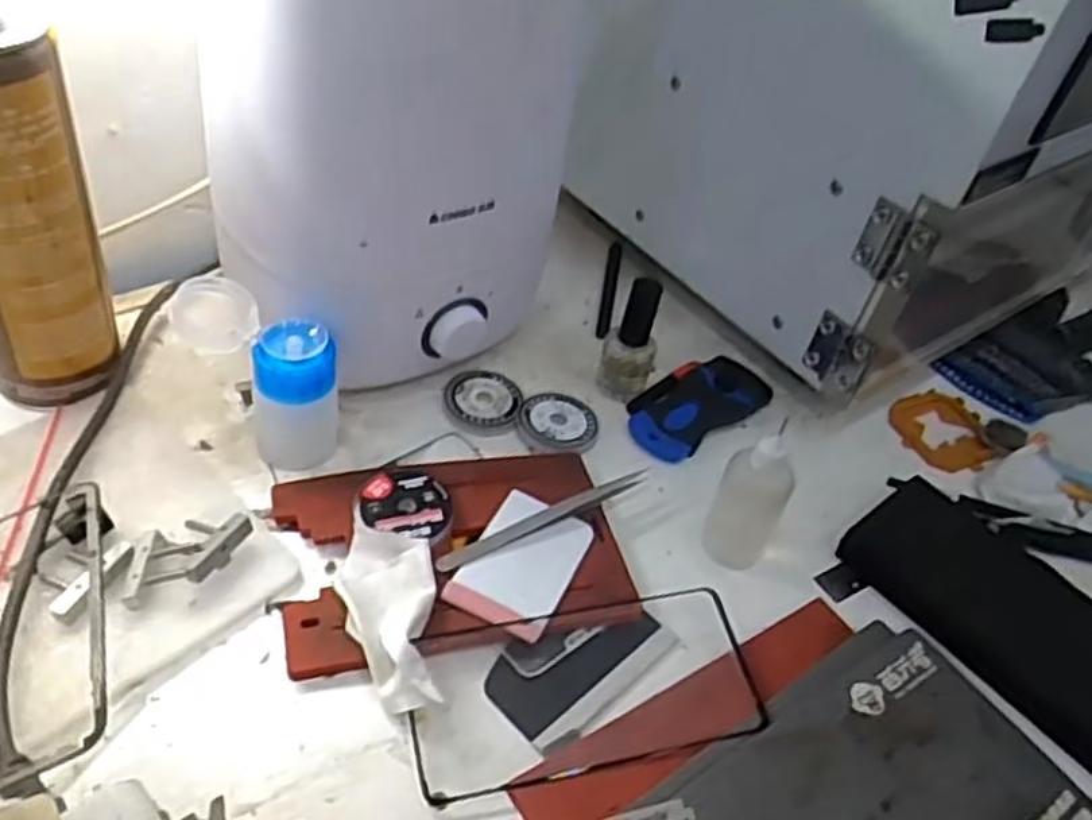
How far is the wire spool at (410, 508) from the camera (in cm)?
46.8
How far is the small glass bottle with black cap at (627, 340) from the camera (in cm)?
54.8
